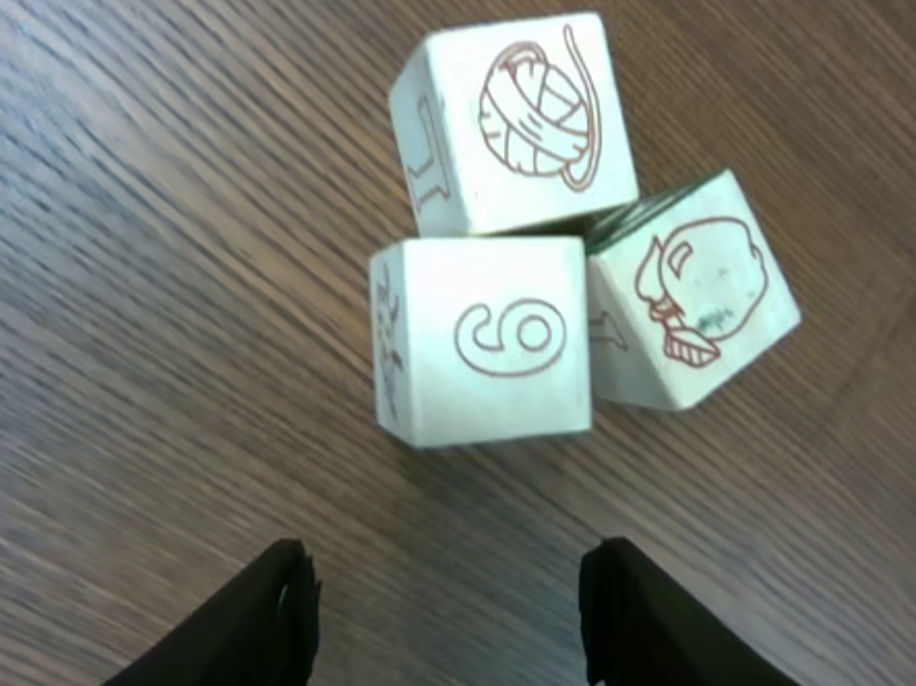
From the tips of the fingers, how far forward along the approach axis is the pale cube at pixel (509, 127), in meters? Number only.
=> 0.032
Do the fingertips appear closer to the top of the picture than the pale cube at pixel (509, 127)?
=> no
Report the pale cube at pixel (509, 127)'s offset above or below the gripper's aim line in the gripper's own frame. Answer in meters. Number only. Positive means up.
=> 0.057
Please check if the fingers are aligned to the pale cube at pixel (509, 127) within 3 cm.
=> no
